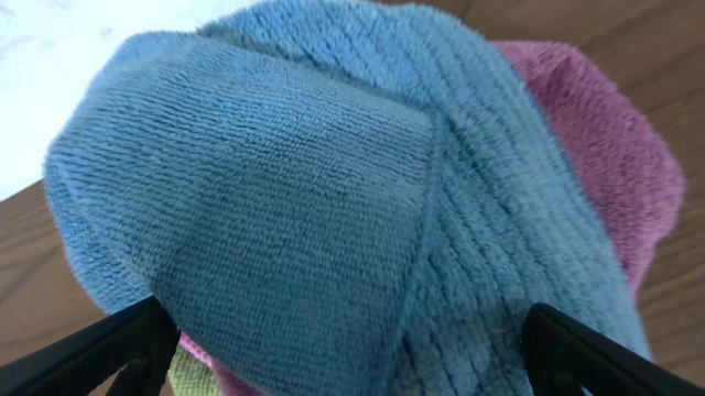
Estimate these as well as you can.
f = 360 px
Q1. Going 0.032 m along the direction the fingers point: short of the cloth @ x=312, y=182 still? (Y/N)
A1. N

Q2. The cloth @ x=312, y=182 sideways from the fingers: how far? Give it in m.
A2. Left 0.010 m

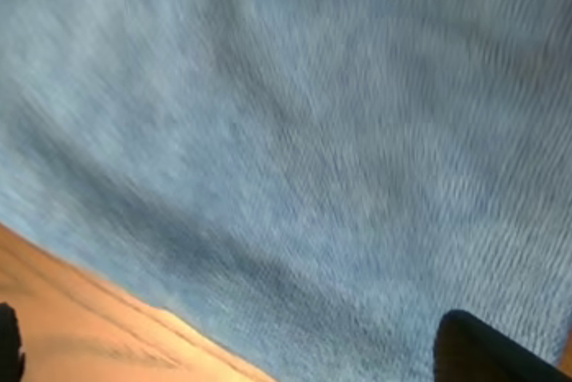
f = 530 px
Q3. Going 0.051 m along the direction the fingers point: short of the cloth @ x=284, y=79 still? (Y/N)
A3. Y

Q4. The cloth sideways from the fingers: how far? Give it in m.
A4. Right 0.021 m

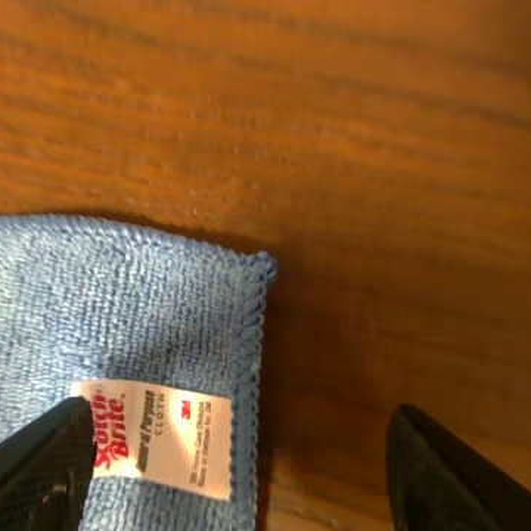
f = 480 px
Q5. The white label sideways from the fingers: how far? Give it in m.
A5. Left 0.017 m

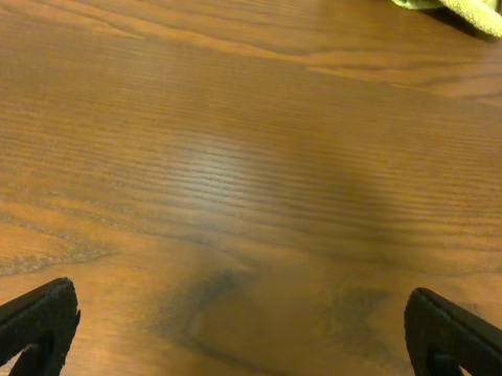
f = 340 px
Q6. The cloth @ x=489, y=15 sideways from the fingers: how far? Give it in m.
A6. Right 0.235 m

